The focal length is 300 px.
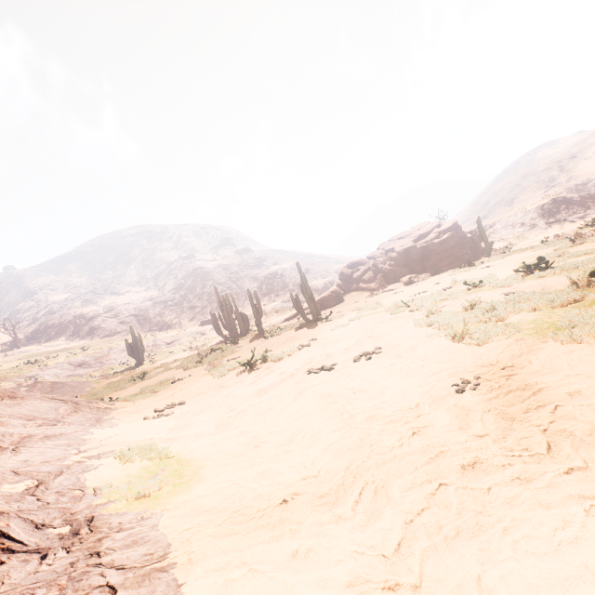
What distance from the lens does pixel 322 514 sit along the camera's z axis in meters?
2.24

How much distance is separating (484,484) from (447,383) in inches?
74.2

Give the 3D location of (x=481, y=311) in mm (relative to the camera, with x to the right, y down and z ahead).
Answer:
(4043, 317, 6551)

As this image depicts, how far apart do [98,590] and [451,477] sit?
2.36 m

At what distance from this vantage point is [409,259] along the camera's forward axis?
25047mm

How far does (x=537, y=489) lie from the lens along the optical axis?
1.89m

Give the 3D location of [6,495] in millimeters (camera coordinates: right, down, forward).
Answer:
(-2503, 1704, 2555)

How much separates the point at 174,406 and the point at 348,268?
2652cm

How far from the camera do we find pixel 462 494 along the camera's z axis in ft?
6.72

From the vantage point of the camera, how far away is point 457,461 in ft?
7.75

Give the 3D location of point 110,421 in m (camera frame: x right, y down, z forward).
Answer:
(-4.53, 3.00, 7.20)

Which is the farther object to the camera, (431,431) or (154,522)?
(431,431)

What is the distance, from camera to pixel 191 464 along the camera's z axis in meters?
3.61

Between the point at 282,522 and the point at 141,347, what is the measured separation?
30.9m

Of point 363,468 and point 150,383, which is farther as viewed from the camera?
point 150,383

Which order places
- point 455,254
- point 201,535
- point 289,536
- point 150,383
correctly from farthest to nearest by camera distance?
1. point 455,254
2. point 150,383
3. point 201,535
4. point 289,536

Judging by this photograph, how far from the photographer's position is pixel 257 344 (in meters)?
16.6

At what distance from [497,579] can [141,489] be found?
3.11 meters

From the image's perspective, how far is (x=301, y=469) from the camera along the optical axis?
9.85 feet

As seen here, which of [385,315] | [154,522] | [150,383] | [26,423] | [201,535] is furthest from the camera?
[150,383]

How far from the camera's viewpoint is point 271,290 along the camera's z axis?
60594 millimetres

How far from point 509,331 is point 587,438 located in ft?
10.1

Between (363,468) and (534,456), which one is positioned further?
(363,468)
